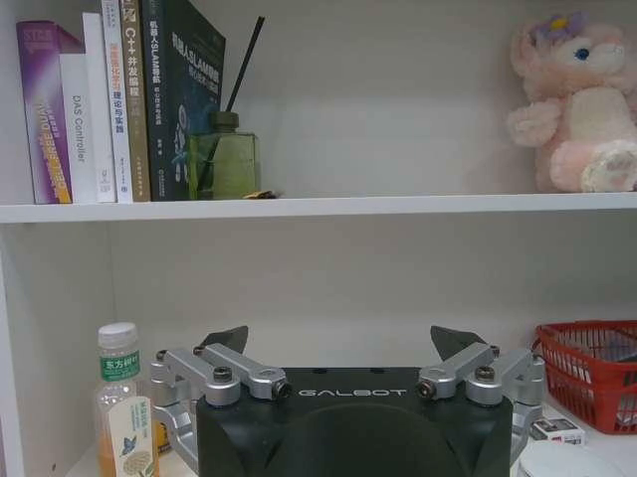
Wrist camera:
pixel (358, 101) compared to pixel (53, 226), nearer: Pixel (53, 226)
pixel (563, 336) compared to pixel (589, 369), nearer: Pixel (589, 369)
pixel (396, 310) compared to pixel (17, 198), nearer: Pixel (17, 198)
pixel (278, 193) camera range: 25 inches
